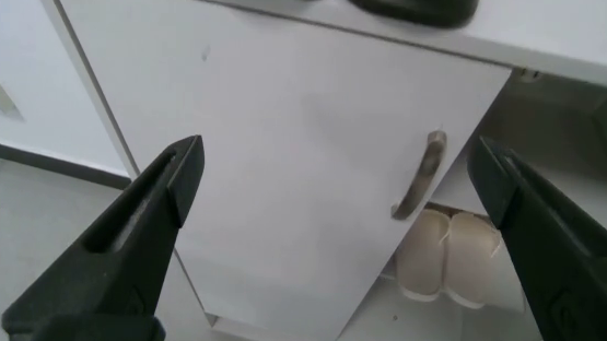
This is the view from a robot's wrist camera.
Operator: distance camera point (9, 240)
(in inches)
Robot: About 32.5 inches
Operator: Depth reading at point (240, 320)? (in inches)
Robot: About 28.4 inches
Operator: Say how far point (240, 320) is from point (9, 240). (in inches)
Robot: About 22.3 inches
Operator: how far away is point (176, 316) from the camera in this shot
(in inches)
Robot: About 29.0 inches
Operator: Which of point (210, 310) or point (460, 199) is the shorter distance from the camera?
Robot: Point (460, 199)
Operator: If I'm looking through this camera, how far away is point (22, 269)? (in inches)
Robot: About 31.1 inches
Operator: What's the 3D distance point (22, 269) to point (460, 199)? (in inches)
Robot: About 35.5 inches
